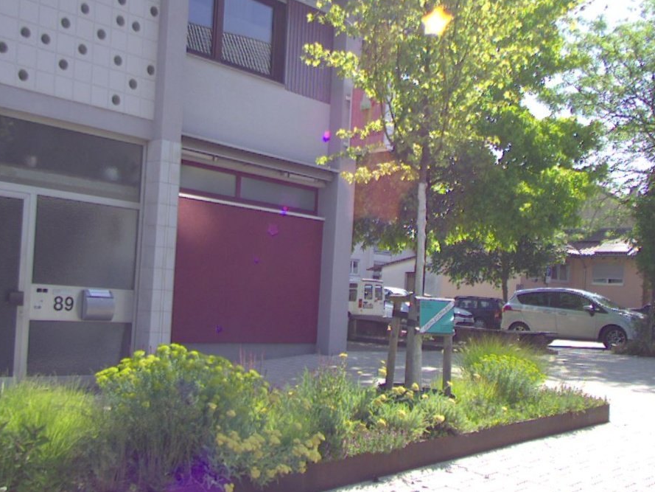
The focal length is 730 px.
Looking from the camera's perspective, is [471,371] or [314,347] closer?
[471,371]

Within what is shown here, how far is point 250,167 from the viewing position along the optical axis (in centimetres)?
1059

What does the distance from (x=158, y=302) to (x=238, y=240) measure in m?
1.62

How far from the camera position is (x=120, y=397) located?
7.46 metres

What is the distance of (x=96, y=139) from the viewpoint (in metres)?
8.42

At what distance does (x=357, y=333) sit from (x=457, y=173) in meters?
9.71

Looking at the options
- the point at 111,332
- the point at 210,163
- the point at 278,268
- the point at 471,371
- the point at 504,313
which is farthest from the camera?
the point at 504,313

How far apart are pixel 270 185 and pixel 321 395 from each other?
471cm

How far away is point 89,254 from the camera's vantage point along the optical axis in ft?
27.5

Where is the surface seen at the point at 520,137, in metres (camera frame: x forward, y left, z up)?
(15.37, -3.78, 2.06)

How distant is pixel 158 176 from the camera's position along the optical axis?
954cm

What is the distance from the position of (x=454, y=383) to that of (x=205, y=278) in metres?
4.02

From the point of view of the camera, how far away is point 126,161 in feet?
26.7

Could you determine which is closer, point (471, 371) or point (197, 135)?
point (471, 371)

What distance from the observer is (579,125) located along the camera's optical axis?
16.3m

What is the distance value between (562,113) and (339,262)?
4141cm

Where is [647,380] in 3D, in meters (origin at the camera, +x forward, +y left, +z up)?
(11.59, -4.73, -1.96)

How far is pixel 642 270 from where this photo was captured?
16.3 metres

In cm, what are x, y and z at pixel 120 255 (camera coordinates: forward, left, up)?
(806, 235, -10)

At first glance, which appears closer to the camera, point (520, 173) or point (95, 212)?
point (95, 212)

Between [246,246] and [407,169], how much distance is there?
5.88 meters

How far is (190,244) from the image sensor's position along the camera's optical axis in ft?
32.0

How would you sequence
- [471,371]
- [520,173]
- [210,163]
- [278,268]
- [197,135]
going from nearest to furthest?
1. [471,371]
2. [197,135]
3. [210,163]
4. [278,268]
5. [520,173]
